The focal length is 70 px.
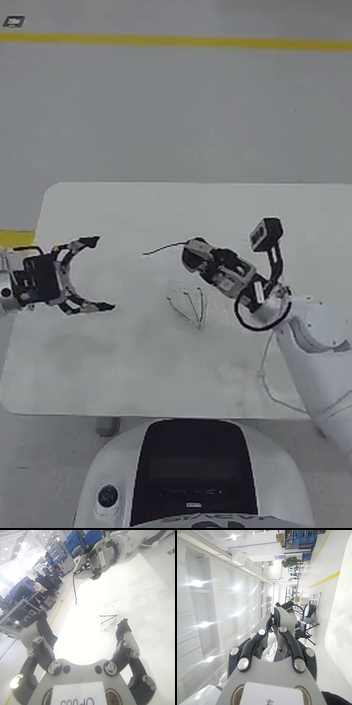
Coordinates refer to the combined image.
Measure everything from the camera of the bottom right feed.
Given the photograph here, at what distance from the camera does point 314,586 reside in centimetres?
270.9

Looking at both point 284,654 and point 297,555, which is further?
point 297,555

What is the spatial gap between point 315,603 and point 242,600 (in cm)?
470.1

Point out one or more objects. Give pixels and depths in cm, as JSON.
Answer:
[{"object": "potted plant", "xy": [290, 562], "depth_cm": 446.8}]

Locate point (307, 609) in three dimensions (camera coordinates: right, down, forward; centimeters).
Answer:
(154.5, -29.7, 245.0)

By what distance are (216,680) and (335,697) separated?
20.488 ft

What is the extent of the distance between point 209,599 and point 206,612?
0.74 m

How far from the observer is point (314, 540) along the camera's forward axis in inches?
120.74

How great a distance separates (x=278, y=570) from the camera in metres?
6.51

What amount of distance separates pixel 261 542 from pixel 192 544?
3305mm

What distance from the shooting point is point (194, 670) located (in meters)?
4.07

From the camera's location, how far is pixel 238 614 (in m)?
5.43

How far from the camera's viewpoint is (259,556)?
457.8 cm

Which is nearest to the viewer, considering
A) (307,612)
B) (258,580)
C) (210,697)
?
(210,697)

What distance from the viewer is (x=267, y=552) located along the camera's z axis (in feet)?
13.85

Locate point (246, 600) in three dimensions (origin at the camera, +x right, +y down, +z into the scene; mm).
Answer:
(-1344, -1379, 5900)

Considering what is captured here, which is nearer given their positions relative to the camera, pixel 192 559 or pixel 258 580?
pixel 192 559

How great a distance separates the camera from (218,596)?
4228 millimetres
